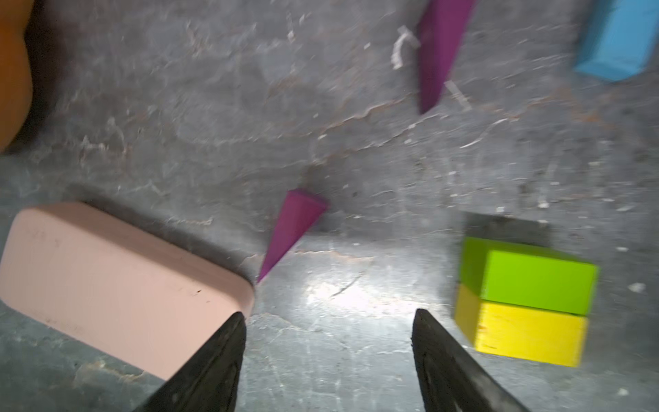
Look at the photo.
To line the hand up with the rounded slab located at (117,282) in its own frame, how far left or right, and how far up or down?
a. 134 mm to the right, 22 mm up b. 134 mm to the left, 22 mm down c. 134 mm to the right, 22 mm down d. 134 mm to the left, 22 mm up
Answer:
b. 134 mm to the left, 22 mm down
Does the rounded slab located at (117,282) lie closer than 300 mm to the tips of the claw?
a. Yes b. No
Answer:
a. Yes
